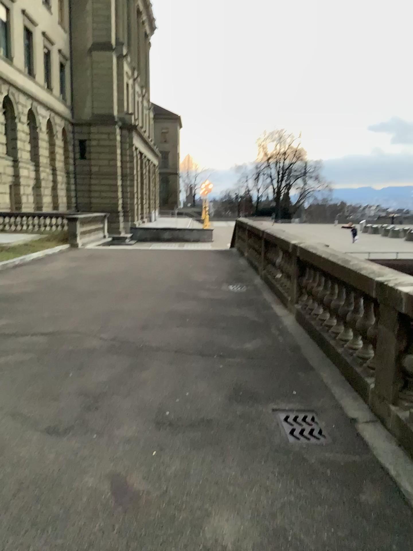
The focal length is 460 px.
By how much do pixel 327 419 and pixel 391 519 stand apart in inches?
43.6

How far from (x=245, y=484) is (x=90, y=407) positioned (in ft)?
4.51

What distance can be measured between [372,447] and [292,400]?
2.72 ft

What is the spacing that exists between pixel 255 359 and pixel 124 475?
2.26 meters

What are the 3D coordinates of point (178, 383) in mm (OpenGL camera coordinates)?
(-236, -992, -3998)

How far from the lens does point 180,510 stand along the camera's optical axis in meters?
2.38

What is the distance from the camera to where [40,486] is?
249 cm

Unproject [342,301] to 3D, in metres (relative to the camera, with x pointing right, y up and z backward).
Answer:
(1.37, -0.32, -4.59)

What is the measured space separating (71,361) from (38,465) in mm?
1683

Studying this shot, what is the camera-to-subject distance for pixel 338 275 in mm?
4645

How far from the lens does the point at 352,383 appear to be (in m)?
4.13

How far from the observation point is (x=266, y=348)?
4980 millimetres

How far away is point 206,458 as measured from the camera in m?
2.88

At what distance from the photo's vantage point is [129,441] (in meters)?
3.01

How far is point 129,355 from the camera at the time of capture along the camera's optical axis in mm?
4566

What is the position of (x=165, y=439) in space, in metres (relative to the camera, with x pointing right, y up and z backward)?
(-0.27, -1.14, -3.07)

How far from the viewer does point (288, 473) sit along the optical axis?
277 cm
